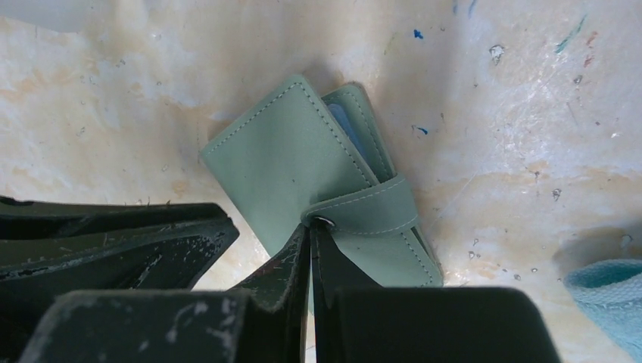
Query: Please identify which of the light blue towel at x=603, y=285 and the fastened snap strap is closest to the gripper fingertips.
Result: fastened snap strap
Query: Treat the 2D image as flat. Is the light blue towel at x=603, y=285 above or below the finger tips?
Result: below
